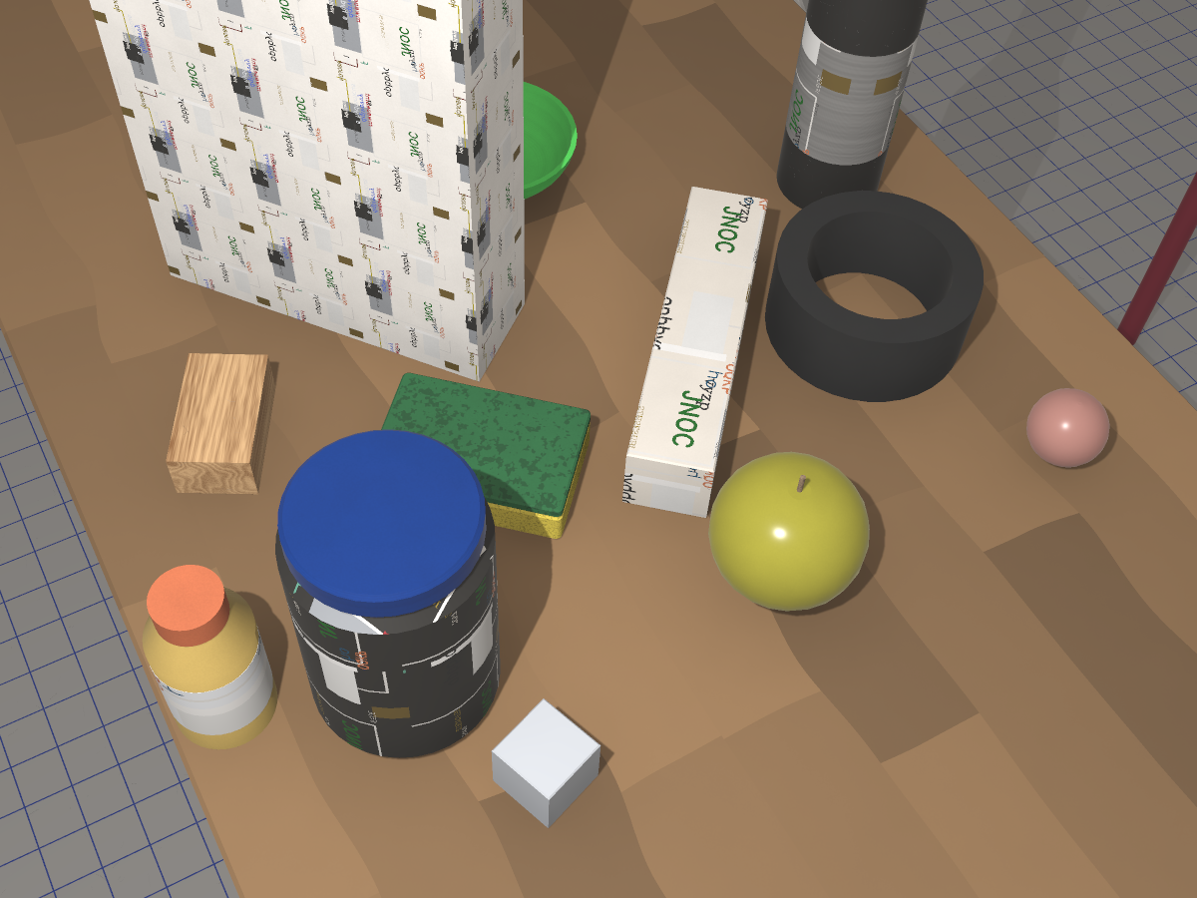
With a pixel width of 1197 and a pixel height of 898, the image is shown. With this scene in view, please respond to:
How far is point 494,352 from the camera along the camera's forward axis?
0.766m

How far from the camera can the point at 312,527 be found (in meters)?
0.541

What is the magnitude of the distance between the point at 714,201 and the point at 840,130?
7.9 centimetres

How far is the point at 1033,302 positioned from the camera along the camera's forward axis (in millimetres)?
806

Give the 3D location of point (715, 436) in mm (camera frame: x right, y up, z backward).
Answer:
(56, 6, -693)

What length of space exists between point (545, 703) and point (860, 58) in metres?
0.371

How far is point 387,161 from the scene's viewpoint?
0.653 metres

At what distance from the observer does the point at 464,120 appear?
61.4cm

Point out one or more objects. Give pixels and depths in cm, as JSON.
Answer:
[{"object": "block", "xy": [221, 424], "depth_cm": 70.4}]

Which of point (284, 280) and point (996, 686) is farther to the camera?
point (284, 280)

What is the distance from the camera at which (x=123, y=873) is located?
1.426m

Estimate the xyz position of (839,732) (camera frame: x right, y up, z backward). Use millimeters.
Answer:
(108, -127, -650)

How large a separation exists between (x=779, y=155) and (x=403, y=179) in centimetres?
29.3

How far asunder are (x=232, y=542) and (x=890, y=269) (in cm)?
38.3

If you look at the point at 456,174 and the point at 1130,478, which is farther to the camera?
the point at 1130,478

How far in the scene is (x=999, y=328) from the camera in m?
0.794

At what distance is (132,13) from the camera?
2.110 ft
